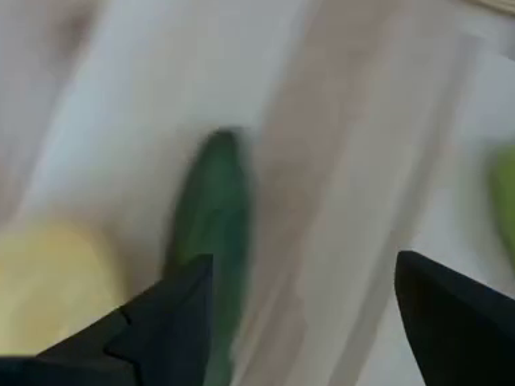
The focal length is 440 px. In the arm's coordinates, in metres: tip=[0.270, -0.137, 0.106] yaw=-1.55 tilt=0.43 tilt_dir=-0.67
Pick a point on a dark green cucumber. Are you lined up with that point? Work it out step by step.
Dark green cucumber: at (212, 219)
Going straight down, the gripper lands at: (234, 237)
Error right in the picture ≈ -0.010 m
Error up in the picture ≈ 0.008 m
Picture right, in the arm's axes = (cos(yaw), sin(yaw)) = (cos(-1.55), sin(-1.55)) = (0.021, -1.000)
Picture up, in the arm's axes = (-sin(yaw), cos(yaw)) = (1.000, 0.021)
Move = error right × picture right + error up × picture up = -0.010 × (0.021, -1.000) + 0.008 × (1.000, 0.021) = (0.008, 0.010) m
Target = tip + move = (0.270, -0.137) + (0.008, 0.010) = (0.278, -0.127) m
Length of the move = √(0.008² + 0.010²) = 0.013 m
Lined up (within 0.02 m)? 0.013 < 0.02, so yes
